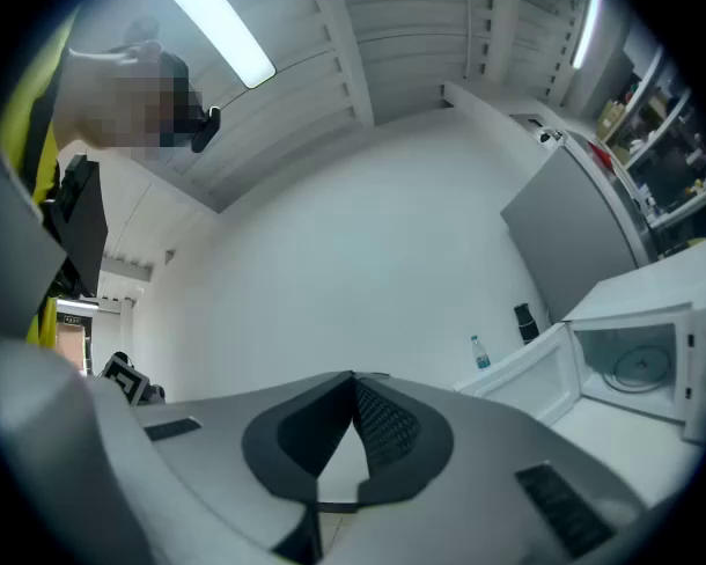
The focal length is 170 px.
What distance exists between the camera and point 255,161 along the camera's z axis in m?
1.36

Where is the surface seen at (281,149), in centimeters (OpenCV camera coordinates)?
(-67.5, -126.6, 137.2)

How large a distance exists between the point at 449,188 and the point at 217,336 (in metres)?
2.06

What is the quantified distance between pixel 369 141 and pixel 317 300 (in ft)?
4.46

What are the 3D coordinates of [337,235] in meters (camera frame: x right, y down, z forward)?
(-0.100, -0.302, 1.101)

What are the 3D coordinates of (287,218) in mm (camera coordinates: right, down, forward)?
(-500, -494, 1253)

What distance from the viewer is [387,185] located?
1.10 meters

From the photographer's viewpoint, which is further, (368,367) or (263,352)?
(263,352)

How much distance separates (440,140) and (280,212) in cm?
140.5

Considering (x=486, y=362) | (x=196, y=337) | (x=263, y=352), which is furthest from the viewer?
(x=196, y=337)

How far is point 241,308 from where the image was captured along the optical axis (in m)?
1.18

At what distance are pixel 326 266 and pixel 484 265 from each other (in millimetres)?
916

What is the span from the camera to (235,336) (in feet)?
3.75

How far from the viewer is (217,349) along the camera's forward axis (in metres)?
1.17

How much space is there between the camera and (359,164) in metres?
1.21

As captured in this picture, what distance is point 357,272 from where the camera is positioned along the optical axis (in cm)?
101.0

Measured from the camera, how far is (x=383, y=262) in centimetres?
98.3

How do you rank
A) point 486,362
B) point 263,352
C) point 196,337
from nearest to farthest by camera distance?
1. point 486,362
2. point 263,352
3. point 196,337

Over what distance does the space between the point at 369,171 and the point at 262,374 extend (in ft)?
5.31

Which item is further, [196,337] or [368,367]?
[196,337]

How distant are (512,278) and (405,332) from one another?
68.0 centimetres

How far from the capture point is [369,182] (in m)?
1.14

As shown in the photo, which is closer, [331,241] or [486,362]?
[486,362]
